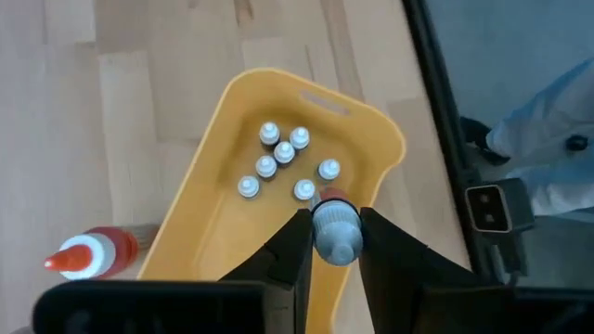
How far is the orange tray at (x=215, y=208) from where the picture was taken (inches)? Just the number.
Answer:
11.0
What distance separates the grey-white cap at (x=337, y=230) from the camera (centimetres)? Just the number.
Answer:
9.1
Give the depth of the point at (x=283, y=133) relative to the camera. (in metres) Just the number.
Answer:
0.286
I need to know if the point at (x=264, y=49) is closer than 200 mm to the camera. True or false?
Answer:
False.
